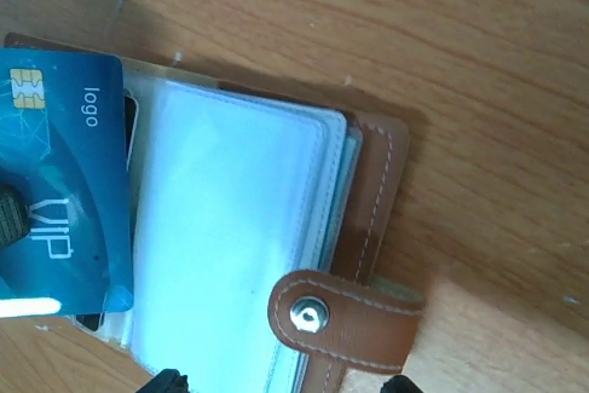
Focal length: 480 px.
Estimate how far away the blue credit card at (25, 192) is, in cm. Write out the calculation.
Real span ≈ 8.1 cm
Endpoints: (17, 49), (33, 314)
Span in the image = √((33 - 17)² + (314 - 49)²) = 265 px
Depth = focal length × real span / span in the image = 480 × 8.1 / 265 = 14.7 cm
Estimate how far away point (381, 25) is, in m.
0.120
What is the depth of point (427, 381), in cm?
12.8
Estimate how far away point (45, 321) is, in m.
0.203
